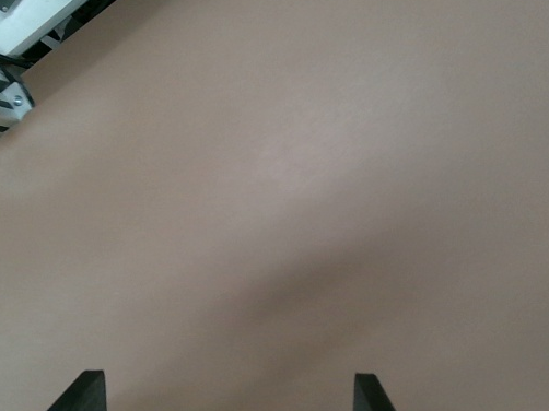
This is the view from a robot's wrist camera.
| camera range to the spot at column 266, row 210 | 47 cm |
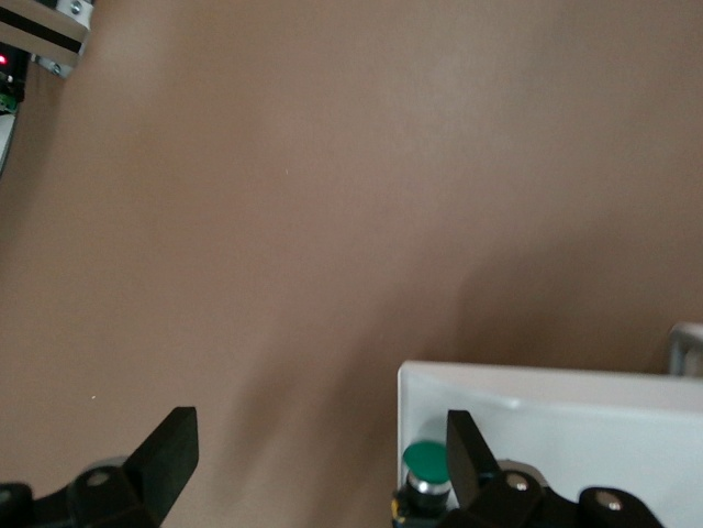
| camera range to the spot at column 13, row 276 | 46 cm |
